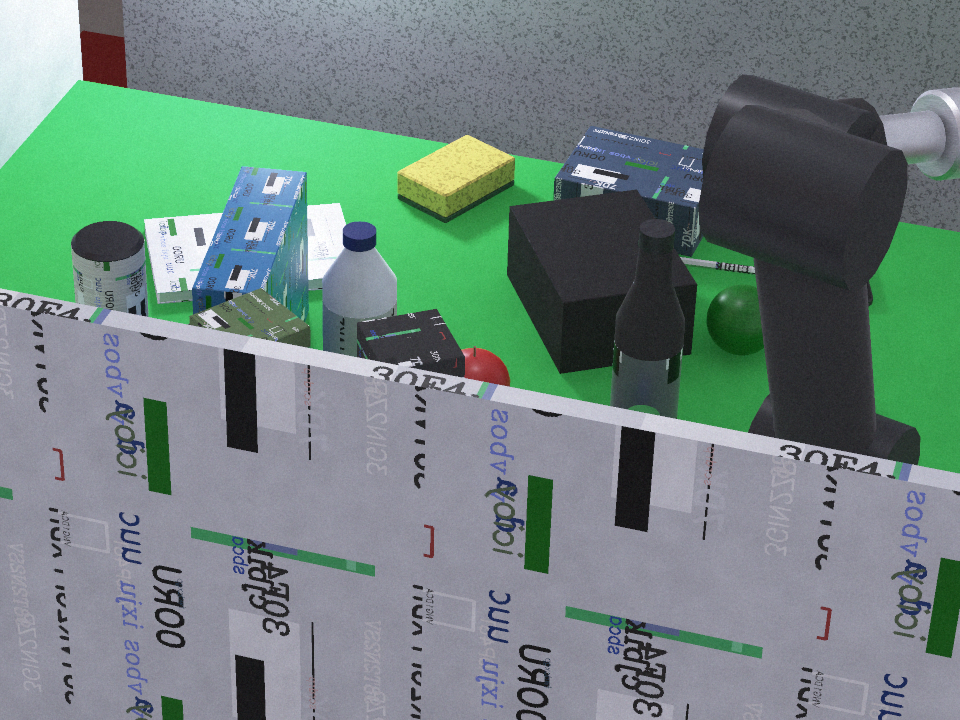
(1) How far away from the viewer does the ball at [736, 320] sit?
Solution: Around 2.43 meters
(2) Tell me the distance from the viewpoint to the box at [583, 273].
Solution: Around 2.44 meters
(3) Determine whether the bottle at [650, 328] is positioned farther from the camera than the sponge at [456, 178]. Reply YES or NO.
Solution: NO
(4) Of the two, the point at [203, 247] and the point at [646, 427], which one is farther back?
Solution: The point at [203, 247]
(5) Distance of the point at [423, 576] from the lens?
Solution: Around 1.95 meters
